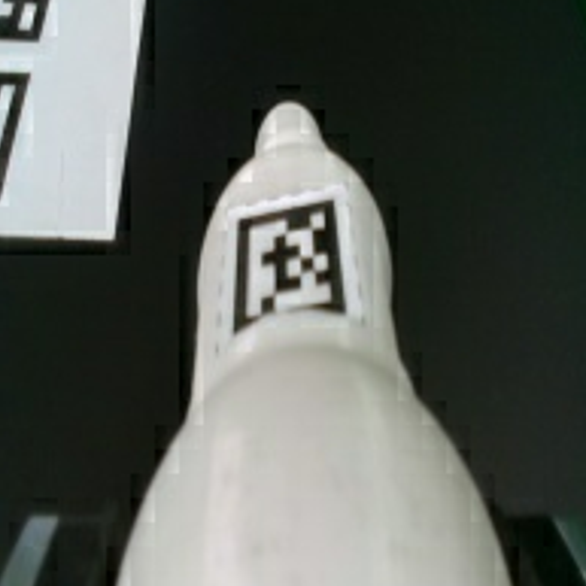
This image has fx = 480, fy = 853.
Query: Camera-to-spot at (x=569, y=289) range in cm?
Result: 21.0
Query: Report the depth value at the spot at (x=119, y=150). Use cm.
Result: 22.2
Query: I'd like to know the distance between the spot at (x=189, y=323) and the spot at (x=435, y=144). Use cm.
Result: 13.1
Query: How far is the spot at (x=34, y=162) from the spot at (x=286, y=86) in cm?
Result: 12.1
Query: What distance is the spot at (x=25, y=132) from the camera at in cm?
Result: 22.2
